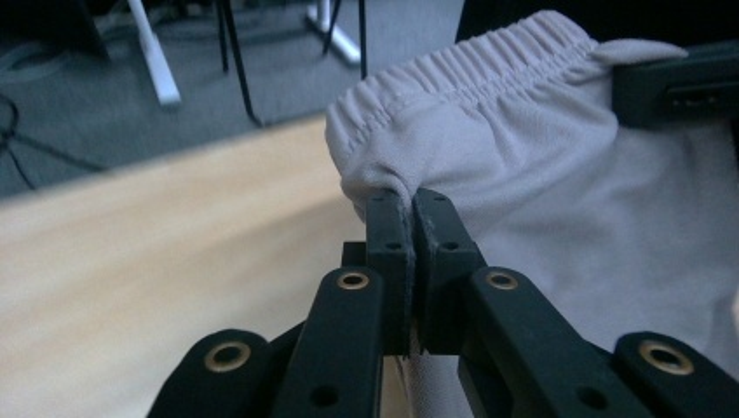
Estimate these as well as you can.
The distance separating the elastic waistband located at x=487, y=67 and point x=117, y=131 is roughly 1.44 meters.
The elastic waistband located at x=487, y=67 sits 0.15 meters from the camera.
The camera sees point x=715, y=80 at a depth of 0.14 meters.
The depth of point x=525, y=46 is 0.16 meters.
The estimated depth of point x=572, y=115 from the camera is 0.14 meters.
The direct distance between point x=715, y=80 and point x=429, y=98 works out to 0.10 meters.
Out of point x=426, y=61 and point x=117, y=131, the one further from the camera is point x=117, y=131.
